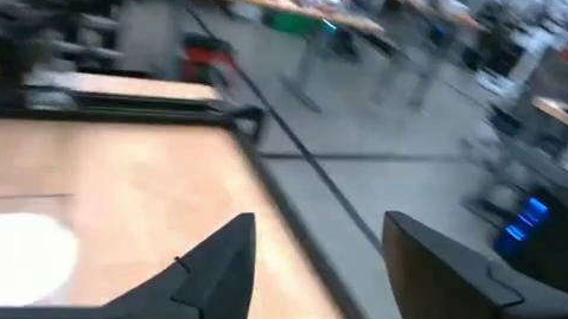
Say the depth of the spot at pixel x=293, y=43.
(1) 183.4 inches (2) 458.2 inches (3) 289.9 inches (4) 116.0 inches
1
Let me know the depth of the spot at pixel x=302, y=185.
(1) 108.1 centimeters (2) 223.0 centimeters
2
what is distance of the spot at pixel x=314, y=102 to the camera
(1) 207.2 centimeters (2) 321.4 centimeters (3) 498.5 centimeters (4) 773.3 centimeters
2
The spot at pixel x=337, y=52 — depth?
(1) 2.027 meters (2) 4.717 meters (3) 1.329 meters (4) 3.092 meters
2
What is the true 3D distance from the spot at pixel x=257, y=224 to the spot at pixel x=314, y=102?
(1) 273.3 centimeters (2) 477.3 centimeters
1
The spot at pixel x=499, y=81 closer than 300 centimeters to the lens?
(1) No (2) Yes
1
